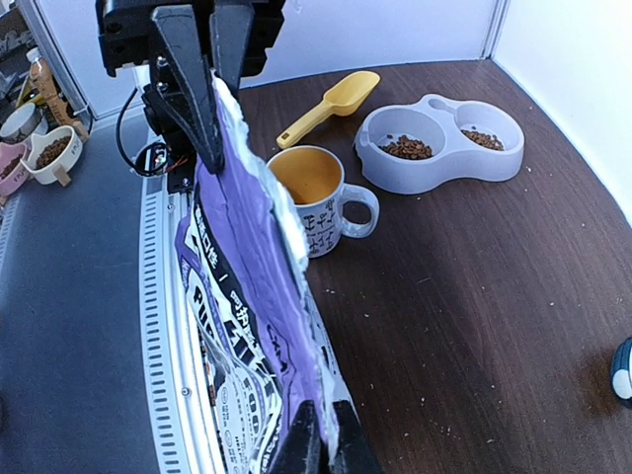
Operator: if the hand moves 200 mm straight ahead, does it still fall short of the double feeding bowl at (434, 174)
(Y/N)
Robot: Y
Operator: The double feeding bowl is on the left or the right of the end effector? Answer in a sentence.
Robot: The double feeding bowl is positioned to the gripper's right.
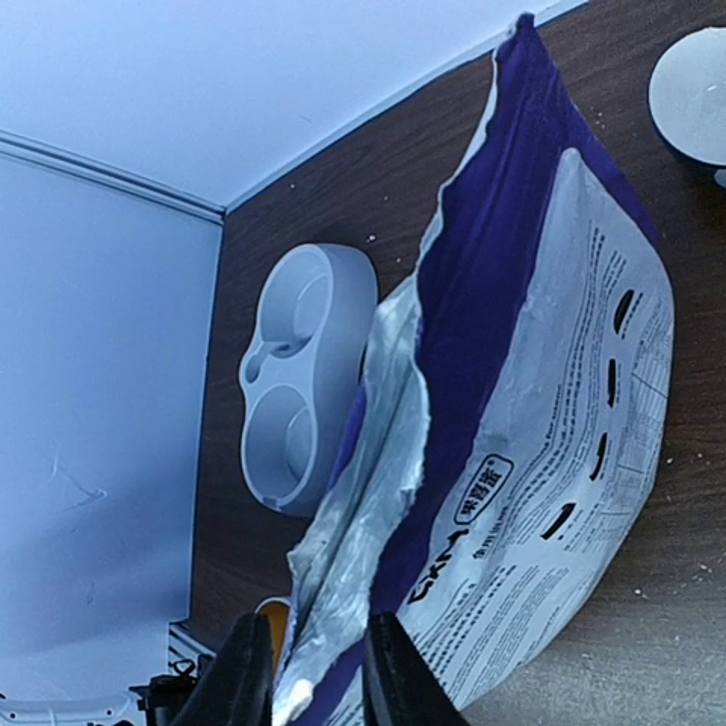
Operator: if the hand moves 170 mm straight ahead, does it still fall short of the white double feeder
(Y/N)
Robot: Y
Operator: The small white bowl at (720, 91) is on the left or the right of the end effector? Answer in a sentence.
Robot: The small white bowl is positioned to the gripper's right.
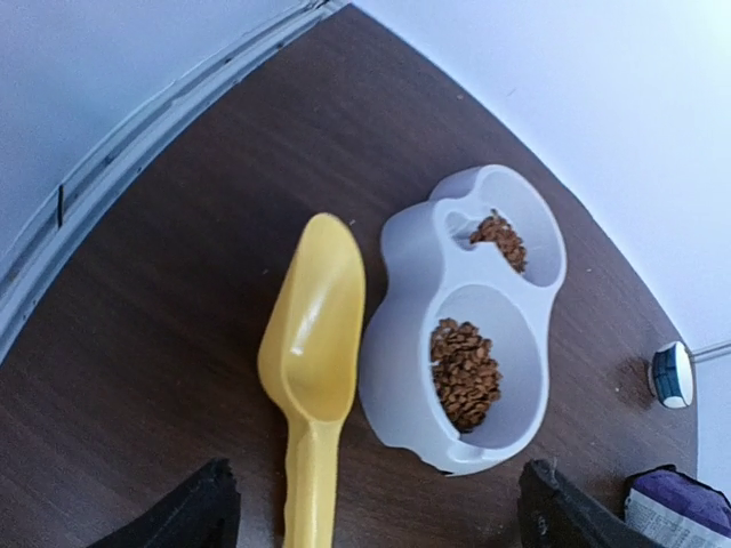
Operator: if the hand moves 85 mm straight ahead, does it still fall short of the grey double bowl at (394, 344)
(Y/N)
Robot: Y
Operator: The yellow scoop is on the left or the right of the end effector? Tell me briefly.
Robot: The yellow scoop is positioned to the gripper's left.
